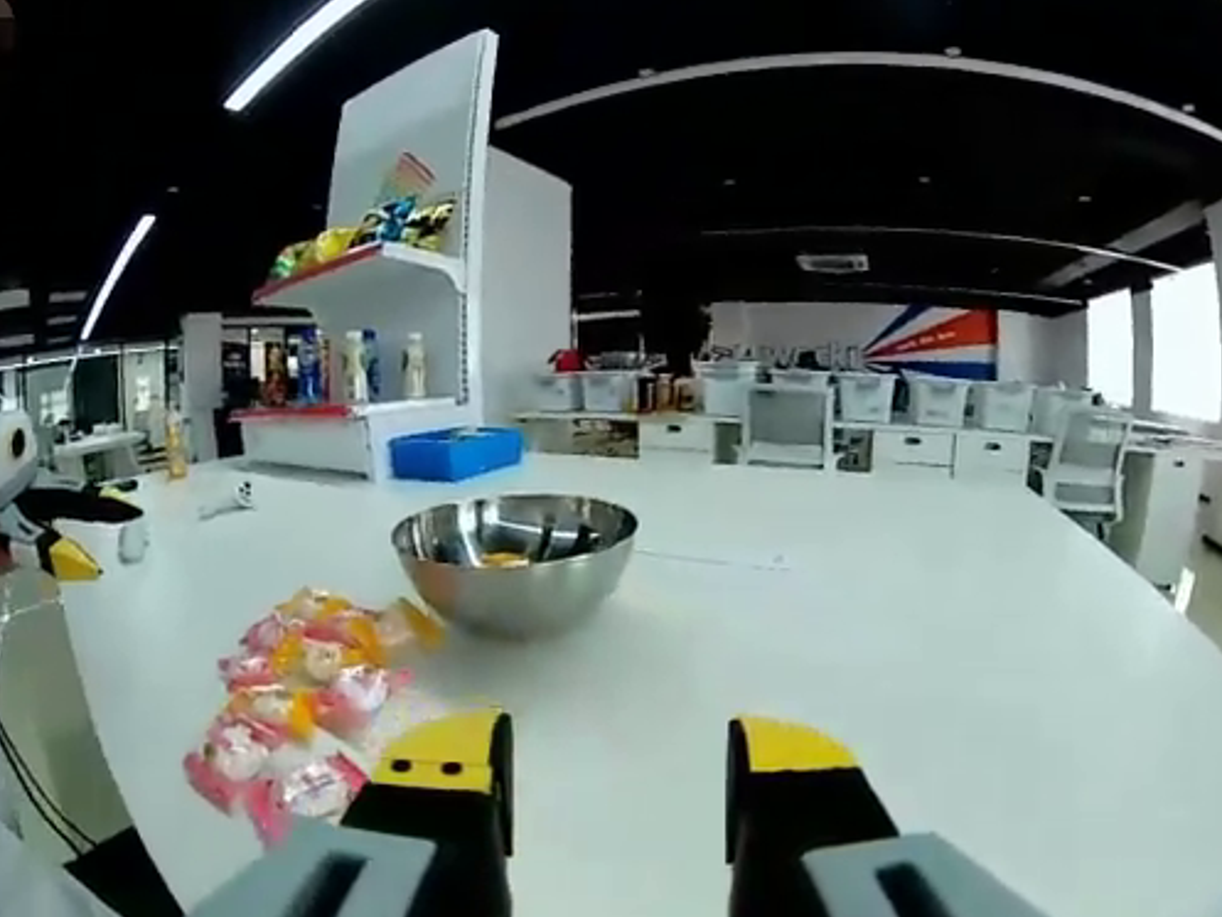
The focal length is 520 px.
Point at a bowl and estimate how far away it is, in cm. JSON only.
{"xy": [500, 539], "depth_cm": 48.0}
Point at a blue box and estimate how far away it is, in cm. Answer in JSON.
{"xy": [463, 453], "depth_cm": 105.6}
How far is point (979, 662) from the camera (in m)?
0.315
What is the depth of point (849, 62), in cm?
191.5
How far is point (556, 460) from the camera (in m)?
1.271
